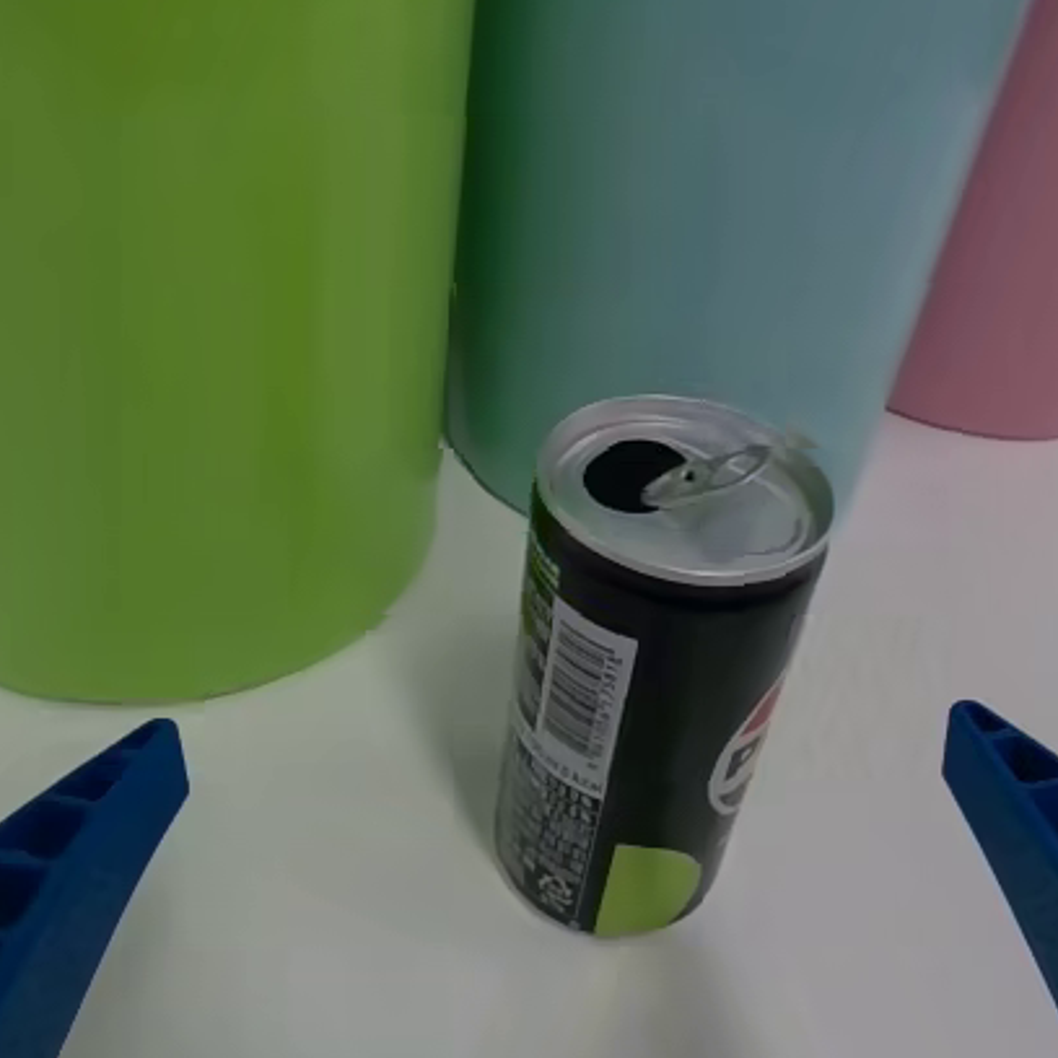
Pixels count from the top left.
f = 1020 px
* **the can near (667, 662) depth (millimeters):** 166
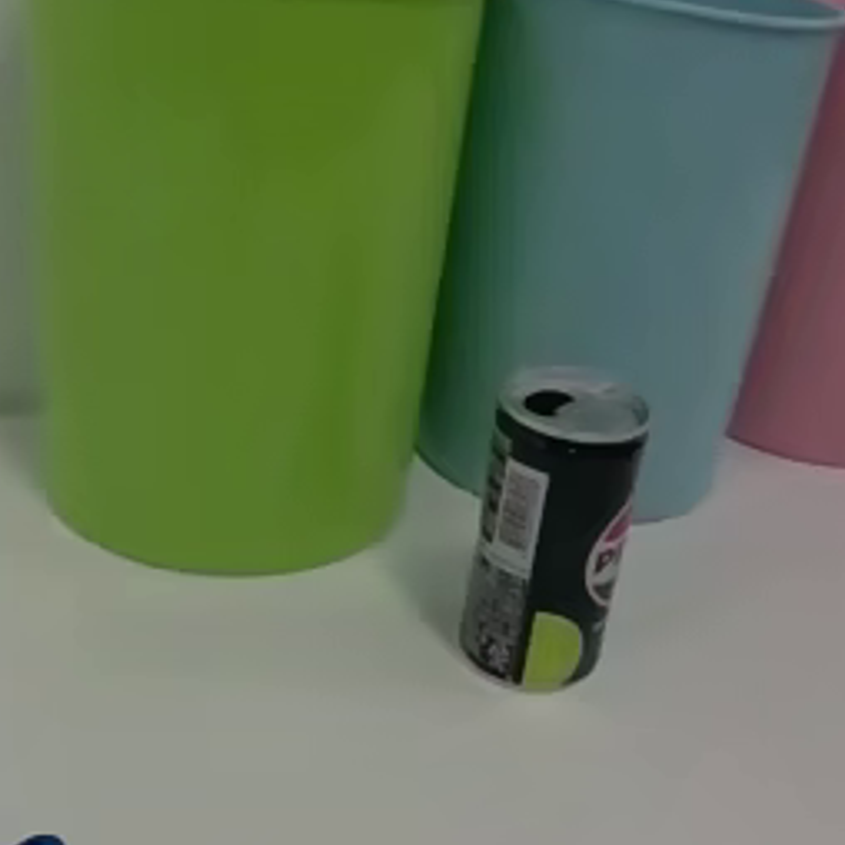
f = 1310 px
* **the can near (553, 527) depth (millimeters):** 432
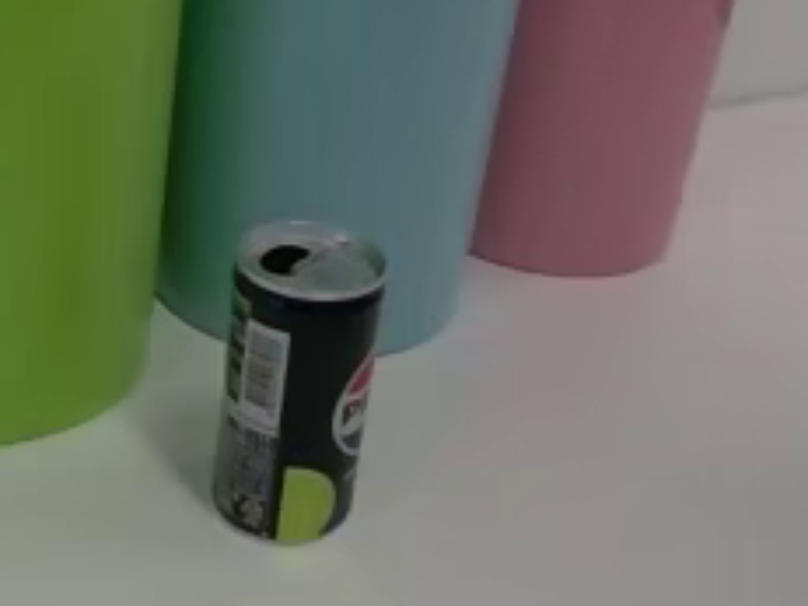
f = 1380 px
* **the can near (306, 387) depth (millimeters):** 459
